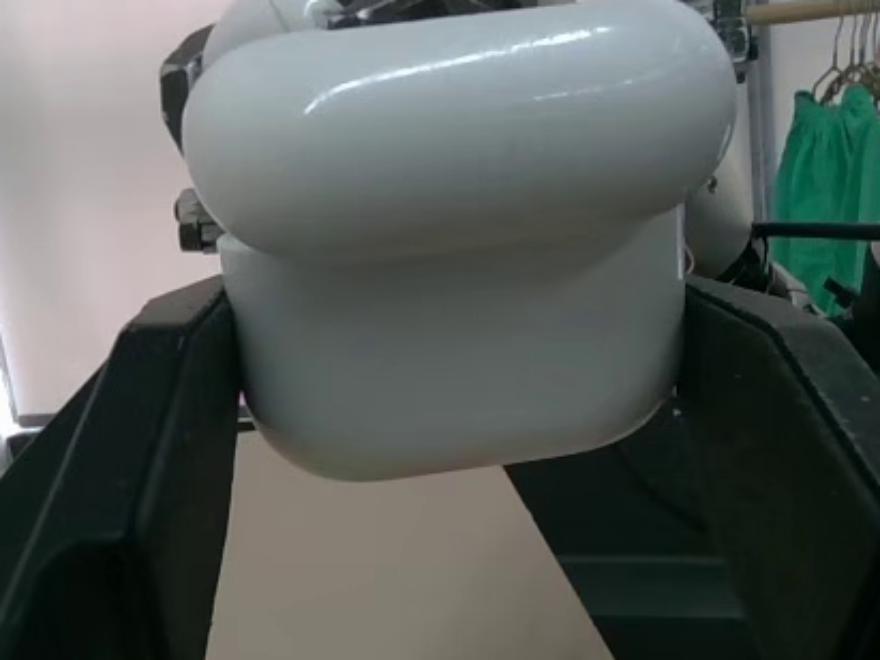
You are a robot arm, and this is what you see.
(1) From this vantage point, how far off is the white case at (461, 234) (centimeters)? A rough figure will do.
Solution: 8 centimeters
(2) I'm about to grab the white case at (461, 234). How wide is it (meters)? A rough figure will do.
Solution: 0.05 meters
